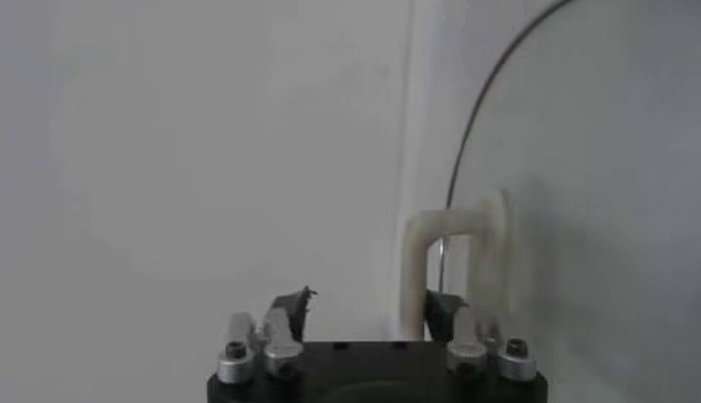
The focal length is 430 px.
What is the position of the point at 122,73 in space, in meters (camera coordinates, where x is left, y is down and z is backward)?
(0.267, -0.150, -0.488)

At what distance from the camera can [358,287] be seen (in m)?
0.581

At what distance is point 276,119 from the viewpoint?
0.522 m

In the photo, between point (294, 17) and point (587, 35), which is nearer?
point (587, 35)

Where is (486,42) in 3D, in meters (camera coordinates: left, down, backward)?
(-0.094, -0.110, -0.295)

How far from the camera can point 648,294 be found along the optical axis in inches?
5.73

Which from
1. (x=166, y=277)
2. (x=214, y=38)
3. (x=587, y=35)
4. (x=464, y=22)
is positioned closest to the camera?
(x=587, y=35)

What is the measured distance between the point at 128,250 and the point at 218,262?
11.1 cm

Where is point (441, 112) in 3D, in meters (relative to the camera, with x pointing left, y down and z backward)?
(-0.083, -0.082, -0.392)

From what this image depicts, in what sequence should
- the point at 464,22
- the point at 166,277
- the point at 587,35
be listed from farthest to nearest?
the point at 166,277, the point at 464,22, the point at 587,35

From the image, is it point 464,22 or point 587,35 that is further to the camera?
point 464,22

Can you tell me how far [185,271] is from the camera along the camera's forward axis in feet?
1.776

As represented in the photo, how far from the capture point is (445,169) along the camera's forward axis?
1.238 feet

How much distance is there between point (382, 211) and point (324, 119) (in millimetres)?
142

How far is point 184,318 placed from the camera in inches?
21.74

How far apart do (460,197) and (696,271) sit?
202 mm

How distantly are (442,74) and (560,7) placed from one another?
0.188 metres

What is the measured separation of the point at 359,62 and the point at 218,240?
0.284 m

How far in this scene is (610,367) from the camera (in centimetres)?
16.1

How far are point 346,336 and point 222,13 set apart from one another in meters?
0.441

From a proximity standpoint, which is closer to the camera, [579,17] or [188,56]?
[579,17]

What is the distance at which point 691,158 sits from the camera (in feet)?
0.431

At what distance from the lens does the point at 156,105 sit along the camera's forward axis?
0.500 metres
